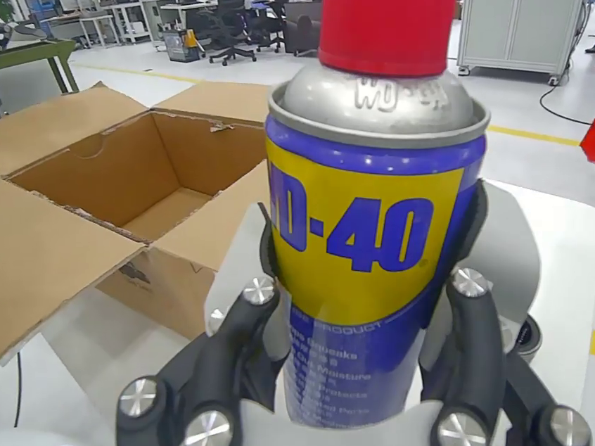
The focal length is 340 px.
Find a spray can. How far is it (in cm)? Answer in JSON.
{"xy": [376, 143], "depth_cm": 7.5}
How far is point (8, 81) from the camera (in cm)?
145.6
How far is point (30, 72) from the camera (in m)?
1.485
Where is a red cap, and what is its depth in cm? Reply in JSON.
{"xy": [388, 3], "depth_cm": 7.1}
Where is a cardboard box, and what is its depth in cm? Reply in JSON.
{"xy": [113, 195], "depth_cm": 52.8}
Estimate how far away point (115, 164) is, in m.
0.521
